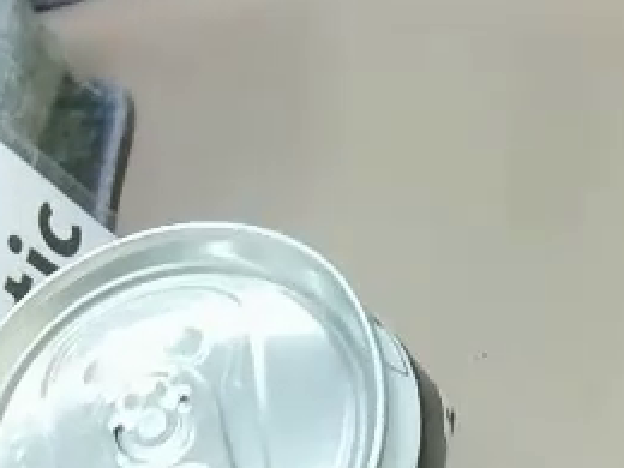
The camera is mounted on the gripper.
### What is the distance between the camera and the spot at 116,130? A rough figure will do.
31 cm

### Give me the range from the camera to the spot at 409,303. A rough figure will do.
24 cm

### Give the depth of the spot at 608,334 relative to the camera. A rough figure will do.
22 cm

### Please report the distance between the lens and the spot at 570,452. A rough figure will do.
21 cm

### I want to know how far the spot at 435,166 is from the spot at 567,20. A rough figure will do.
8 cm

